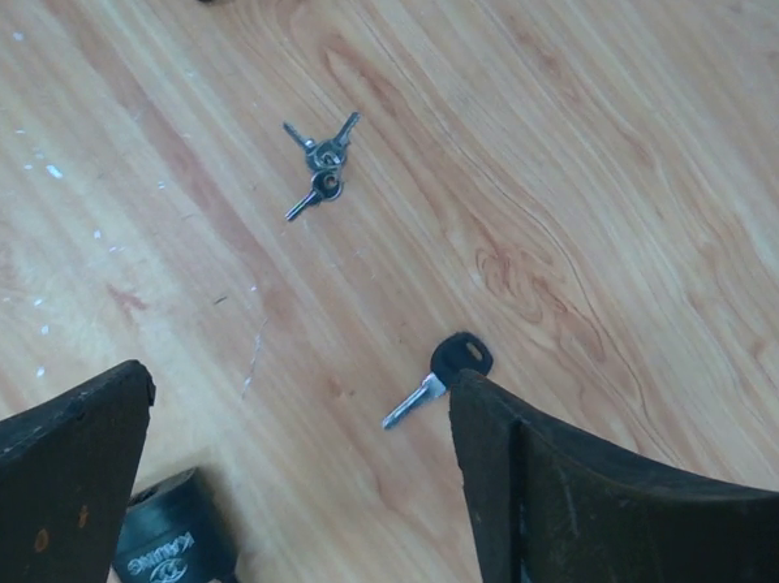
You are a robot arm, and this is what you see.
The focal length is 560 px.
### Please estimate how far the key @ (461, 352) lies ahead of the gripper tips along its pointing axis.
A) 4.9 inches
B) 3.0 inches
B) 3.0 inches

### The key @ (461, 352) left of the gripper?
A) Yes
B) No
B) No

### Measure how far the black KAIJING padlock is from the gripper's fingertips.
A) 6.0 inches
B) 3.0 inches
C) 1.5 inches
A) 6.0 inches

